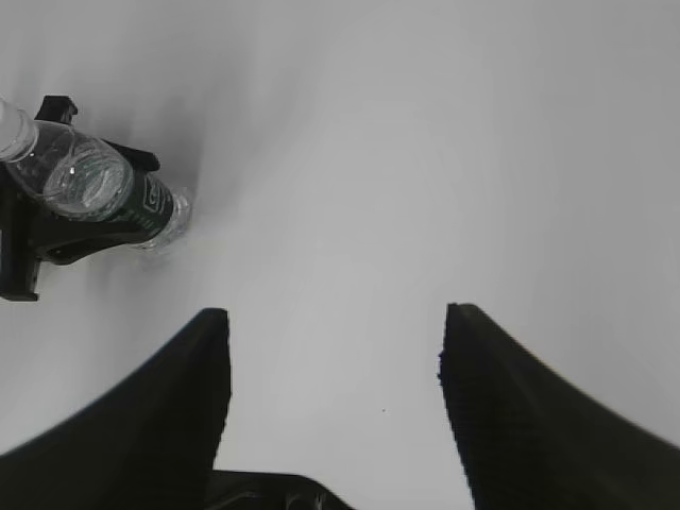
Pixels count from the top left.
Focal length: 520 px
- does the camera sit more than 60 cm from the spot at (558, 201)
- no
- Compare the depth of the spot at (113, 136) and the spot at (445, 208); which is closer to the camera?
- The spot at (445, 208) is the nearer one.
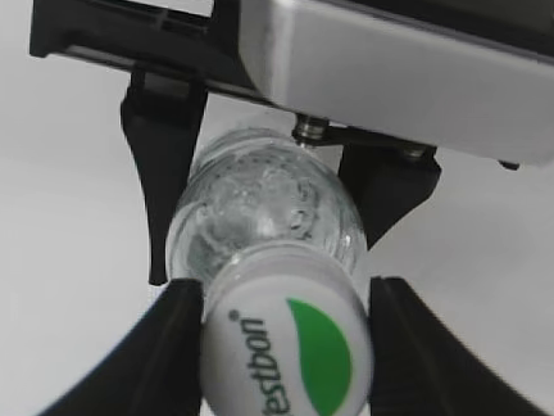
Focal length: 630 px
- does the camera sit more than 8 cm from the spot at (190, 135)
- yes
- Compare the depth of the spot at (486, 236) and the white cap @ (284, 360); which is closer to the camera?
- The white cap @ (284, 360) is the nearer one.
